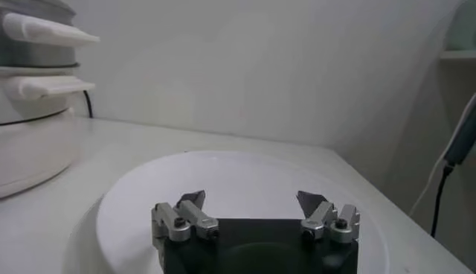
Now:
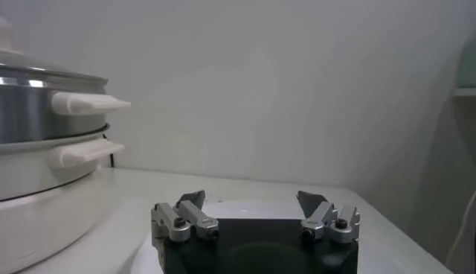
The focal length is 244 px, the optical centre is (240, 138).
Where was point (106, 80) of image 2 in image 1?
[74, 12]
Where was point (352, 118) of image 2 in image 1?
[339, 76]
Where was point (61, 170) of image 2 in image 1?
[23, 103]
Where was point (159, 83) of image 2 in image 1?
[138, 28]
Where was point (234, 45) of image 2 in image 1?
out of view
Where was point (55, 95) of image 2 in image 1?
[7, 15]
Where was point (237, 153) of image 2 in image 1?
[220, 107]
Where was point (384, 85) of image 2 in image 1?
[373, 43]
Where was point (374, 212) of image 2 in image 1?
[350, 169]
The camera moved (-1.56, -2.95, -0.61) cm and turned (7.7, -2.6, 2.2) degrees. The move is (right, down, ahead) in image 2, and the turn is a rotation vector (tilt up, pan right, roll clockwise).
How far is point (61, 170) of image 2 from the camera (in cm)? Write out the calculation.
Match in image 1: (23, 103)
Lens distortion: small
Corrected for the turn = (23, 103) rotated by (-7.7, 2.6, -2.2) degrees = (43, 144)
Shift in y = 144 − 170 = -26 px
Pixels from centre = 144 − 138 = 6 px
Depth = (focal length × move down − pixels from centre × move ahead) / shift = (244 × (-2.95) − 6 × (-0.61)) / (-26) = (-719.8 − (-3.66)) / (-26) = -716.14 / (-26) = 27.5 cm
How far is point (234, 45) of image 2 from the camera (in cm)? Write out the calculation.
Match in image 1: out of view, so can't triangulate
Depth by eye ≈ 58.4 cm
